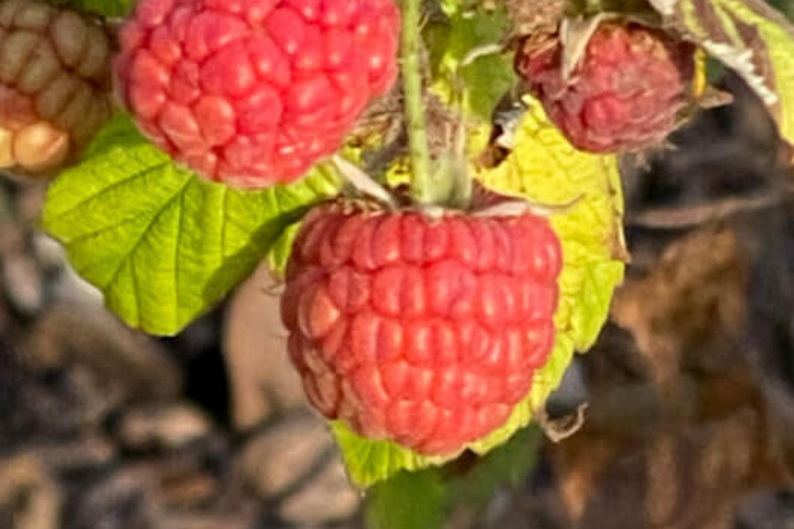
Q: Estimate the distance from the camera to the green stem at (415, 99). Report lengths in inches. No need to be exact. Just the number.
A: 9
